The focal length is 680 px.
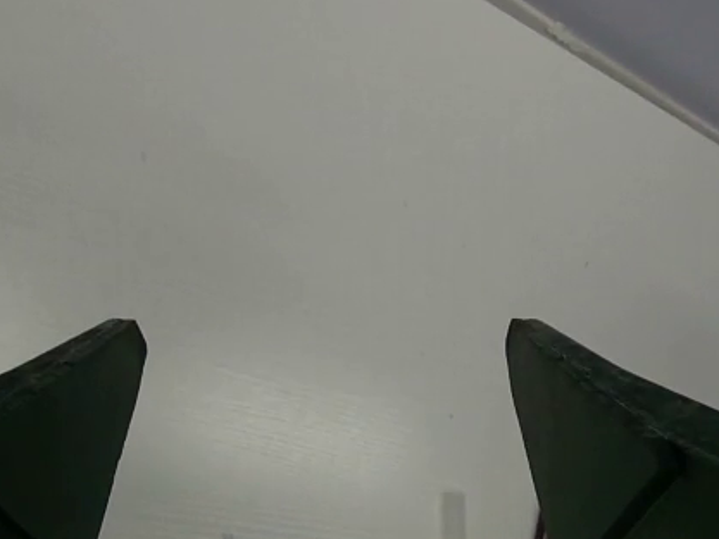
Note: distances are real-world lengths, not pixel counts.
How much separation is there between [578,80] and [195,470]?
1.520 ft

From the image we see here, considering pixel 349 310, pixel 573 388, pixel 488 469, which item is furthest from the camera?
pixel 488 469

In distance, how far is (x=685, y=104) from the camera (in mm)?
683

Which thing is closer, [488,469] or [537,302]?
[488,469]

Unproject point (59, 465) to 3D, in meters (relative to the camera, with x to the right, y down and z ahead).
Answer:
(-0.048, 0.032, 0.108)

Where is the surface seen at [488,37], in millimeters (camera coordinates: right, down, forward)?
(106, -192, 552)

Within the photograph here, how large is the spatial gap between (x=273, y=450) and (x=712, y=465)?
0.347m

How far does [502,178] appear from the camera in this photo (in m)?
0.530

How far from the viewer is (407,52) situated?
50.3cm

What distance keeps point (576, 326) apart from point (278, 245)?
26.3 centimetres

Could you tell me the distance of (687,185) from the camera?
0.658 metres

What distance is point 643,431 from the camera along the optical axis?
0.279 feet

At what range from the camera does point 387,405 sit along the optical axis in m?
0.440

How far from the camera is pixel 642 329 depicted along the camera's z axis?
0.584 meters

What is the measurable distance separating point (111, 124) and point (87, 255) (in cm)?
7.7

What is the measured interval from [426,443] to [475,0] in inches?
13.98

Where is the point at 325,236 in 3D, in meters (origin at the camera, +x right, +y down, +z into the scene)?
(-0.022, -0.021, 0.438)

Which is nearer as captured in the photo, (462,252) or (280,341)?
(280,341)

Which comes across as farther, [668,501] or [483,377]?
[483,377]

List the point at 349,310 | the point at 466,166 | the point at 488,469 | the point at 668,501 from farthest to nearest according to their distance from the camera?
the point at 466,166, the point at 488,469, the point at 349,310, the point at 668,501

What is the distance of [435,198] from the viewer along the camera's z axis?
492mm

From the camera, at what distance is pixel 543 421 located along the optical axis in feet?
0.410

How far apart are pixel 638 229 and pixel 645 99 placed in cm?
14.3
